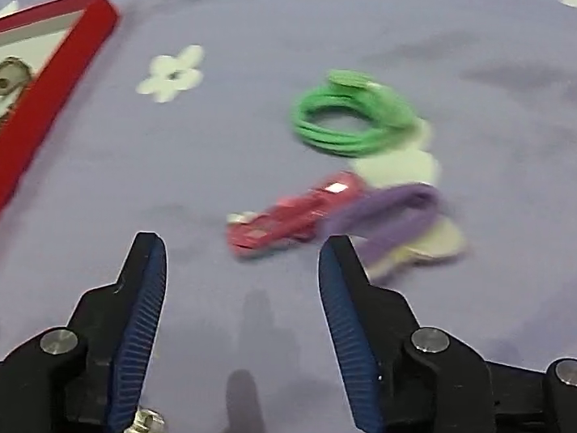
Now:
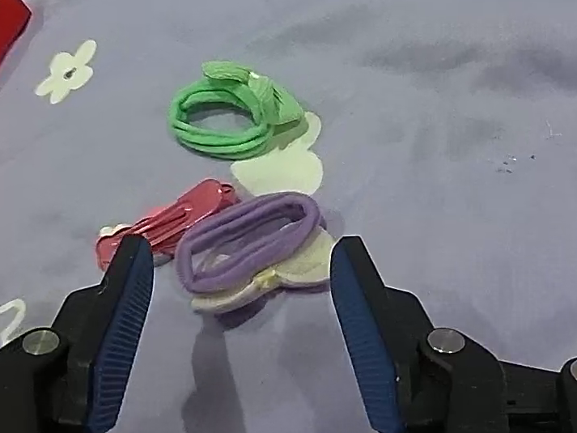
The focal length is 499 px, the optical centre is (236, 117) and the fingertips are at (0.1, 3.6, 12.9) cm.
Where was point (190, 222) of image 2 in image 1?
[325, 209]
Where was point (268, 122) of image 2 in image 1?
[389, 125]
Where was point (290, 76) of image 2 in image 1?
[402, 86]
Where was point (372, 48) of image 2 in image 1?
[472, 66]
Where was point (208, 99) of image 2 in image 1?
[331, 103]
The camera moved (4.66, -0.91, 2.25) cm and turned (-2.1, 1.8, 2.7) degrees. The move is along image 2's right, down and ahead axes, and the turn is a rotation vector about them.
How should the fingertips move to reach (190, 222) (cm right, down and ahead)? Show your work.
Same point in image 1: (325, 209)
Lens distortion: small
Corrected for the turn = (325, 209) rotated by (2.1, -1.8, -2.7) degrees = (312, 186)
Shift in x = 312 - 190 = 122 px
Pixels from centre = 312 - 236 = 76 px
Depth = (focal length × move right - pixels from centre × move ahead) / shift = (499 × 4.66 - 76 × 2.25) / 122 = (2325.34 - 171) / 122 = 2154.34 / 122 = 17.7 cm
Right of the camera = (x - centre x) × depth / focal length = (190 - 236) × 17.7 / 499 = -1.6 cm
Down from the camera = (y - centre y) × depth / focal length = (222 - 117) × 17.7 / 499 = 3.7 cm
Offset = (right, down, depth) - fingertips = (-1.6, 3.7, 17.7) - (0.1, 3.6, 12.9) = (-1.7, 0.1, 4.8) cm
Is that point where the fingertips would close? no
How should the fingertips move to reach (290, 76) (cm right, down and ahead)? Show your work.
Same point in image 1: (402, 86)
Lens distortion: too large to triangulate
Depth by eye ≈ 20.0 cm
Right of the camera = (x - centre x) × depth / focal length = (290 - 236) × 20.0 / 499 = 2.2 cm
Down from the camera = (y - centre y) × depth / focal length = (76 - 117) × 20.0 / 499 = -1.6 cm
Offset = (right, down, depth) - fingertips = (2.2, -1.6, 20.0) - (0.1, 3.6, 12.9) = (2.1, -5.2, 7.1) cm
Is that point where the fingertips would close? no
